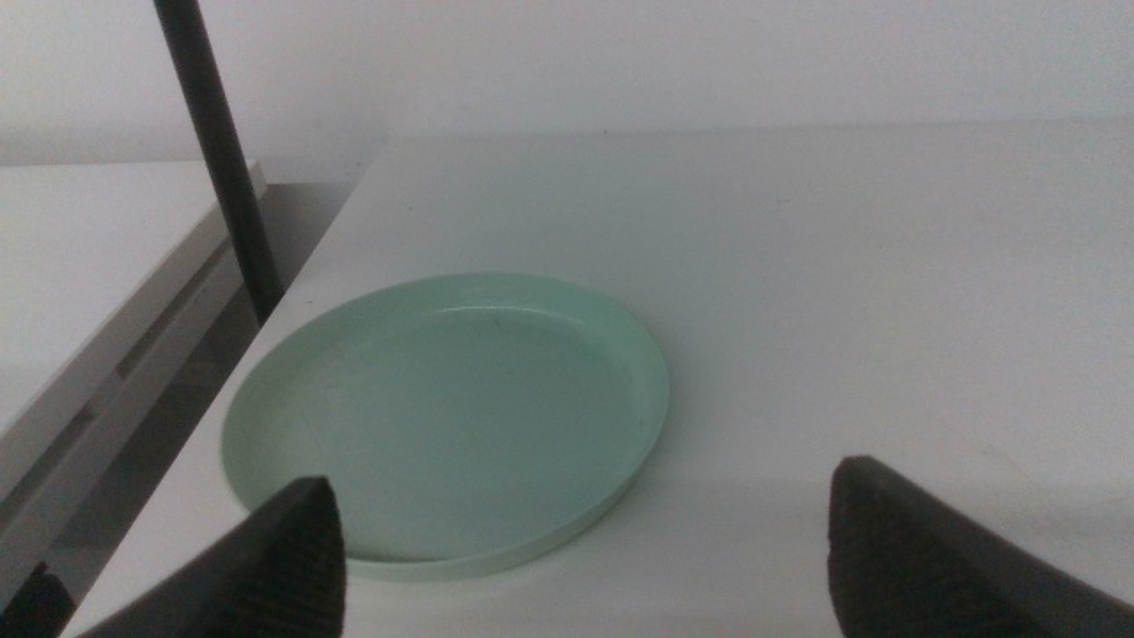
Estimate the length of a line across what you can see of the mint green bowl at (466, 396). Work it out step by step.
Physical size ≈ 18.3 cm
Edge pixels: (222, 452), (667, 402)
Size in pixels = √((667 − 222)² + (452 − 402)²) = 448 px
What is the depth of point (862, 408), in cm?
34.6
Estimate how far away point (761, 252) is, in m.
0.47
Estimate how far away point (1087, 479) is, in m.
0.30
